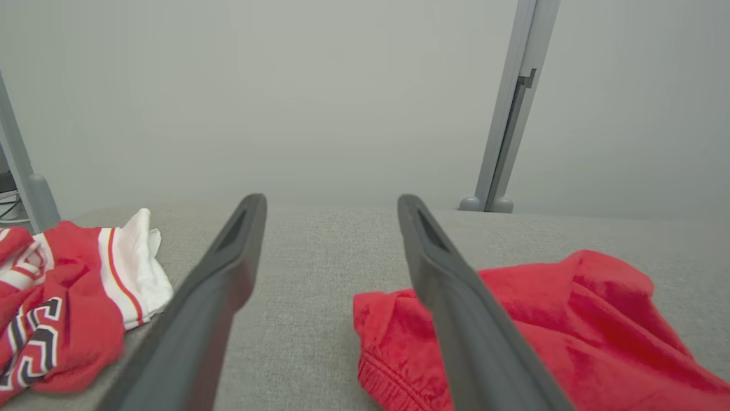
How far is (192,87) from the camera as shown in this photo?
0.602 m

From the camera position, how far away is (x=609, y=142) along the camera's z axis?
0.672 meters

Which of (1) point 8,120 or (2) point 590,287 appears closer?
(2) point 590,287

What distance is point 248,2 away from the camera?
536 millimetres

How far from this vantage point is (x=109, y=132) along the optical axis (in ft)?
2.104

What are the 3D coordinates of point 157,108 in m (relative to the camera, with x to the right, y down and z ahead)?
(-0.399, -0.186, 0.620)

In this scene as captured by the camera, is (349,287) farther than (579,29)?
No

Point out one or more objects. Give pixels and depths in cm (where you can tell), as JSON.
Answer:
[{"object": "lettered garment", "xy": [0, 311], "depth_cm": 20.0}, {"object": "red garment", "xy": [567, 332]}]

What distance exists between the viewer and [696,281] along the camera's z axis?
0.328 metres

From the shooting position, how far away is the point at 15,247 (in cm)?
24.9

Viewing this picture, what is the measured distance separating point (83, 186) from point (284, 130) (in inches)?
18.73

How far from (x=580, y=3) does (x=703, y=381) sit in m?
0.573

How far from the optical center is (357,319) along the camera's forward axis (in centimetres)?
21.4

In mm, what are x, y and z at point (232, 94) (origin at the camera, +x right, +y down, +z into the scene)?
(-244, -206, 610)

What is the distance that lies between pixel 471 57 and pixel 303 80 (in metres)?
0.298

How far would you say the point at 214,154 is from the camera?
2.198 feet

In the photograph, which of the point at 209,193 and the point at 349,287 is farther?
the point at 209,193

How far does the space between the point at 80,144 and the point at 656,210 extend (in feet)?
3.981
